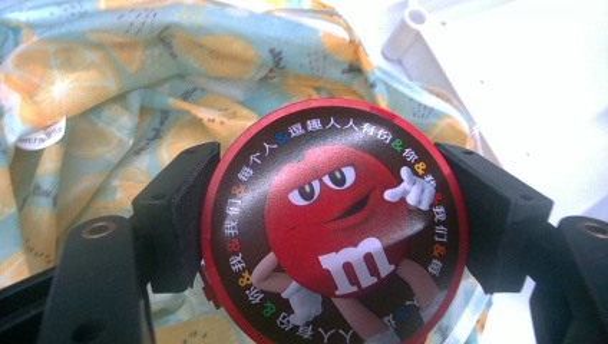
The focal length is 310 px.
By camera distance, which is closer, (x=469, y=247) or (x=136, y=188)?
(x=469, y=247)

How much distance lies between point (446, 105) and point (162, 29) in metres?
0.141

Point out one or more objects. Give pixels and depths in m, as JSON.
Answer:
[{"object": "round red tin", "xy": [333, 227], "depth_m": 0.082}]

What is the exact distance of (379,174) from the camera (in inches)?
3.30

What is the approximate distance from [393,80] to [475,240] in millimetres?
113

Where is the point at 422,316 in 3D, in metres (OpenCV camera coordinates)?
(0.031, 0.037, 0.080)

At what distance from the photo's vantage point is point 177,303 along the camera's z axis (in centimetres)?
15.3

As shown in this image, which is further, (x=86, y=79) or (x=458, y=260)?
(x=86, y=79)

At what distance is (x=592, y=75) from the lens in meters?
0.262

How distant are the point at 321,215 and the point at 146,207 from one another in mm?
42

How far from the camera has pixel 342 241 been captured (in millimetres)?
82

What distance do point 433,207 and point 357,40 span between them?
13.4 cm

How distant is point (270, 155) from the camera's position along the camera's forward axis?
83 millimetres

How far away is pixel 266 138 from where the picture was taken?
0.084 metres

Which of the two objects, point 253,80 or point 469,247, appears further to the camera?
point 253,80

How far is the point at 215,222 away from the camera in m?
0.081

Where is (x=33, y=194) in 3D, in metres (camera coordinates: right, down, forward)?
(-0.112, 0.009, 0.128)

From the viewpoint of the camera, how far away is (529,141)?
0.764 ft
